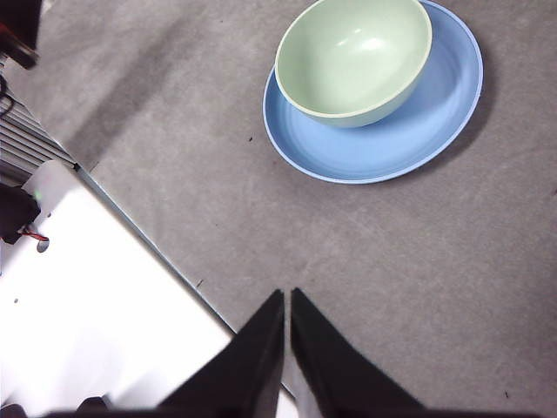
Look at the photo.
In terms of distance from the camera, by what margin does the spot at (464, 13) exceed the spot at (377, 340)? Answer in mm. Format: JSON
Answer:
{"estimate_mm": 73}
Which of these two is further from the camera: the spot at (45, 333), the plate located at (418, 131)? Format: JSON
Answer:
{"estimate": "spot at (45, 333)"}
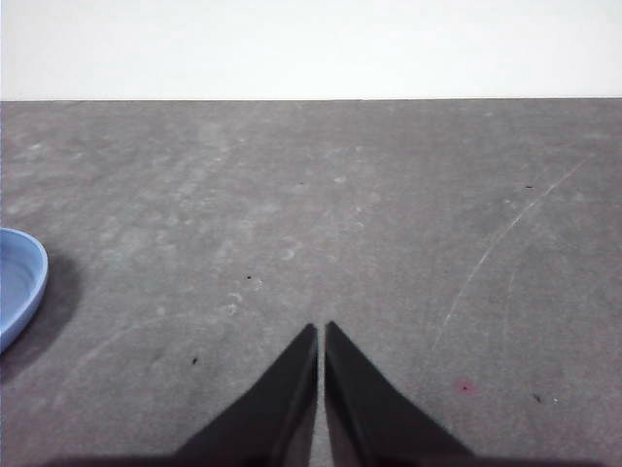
Which of these two is further from the camera: the blue plate located at (19, 282), the spot at (71, 70)? Format: JSON
Answer:
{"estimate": "spot at (71, 70)"}
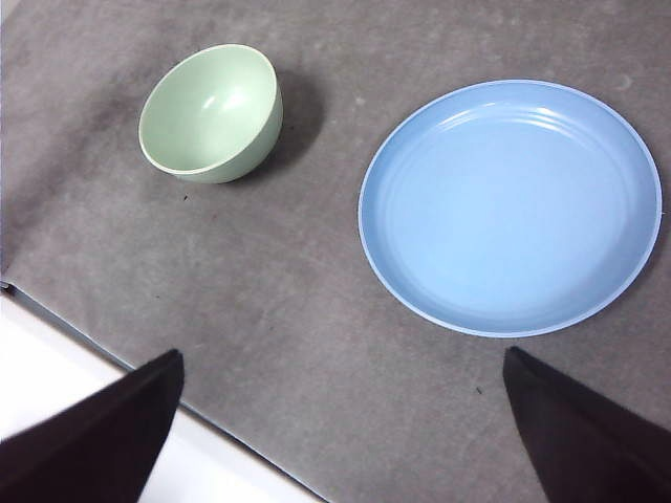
Which of these two is further from the camera: the plate located at (510, 206), the bowl located at (211, 110)? Format: JSON
Answer:
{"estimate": "bowl"}
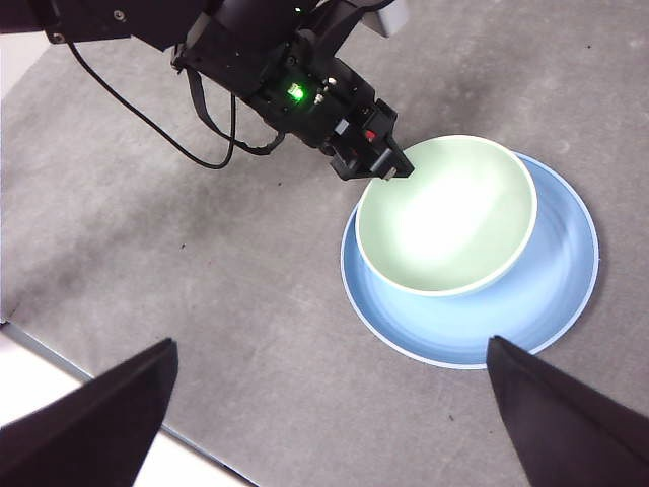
Which of these two is further from the camera: the spot at (102, 31), the plate located at (553, 293)? Format: JSON
Answer:
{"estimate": "plate located at (553, 293)"}
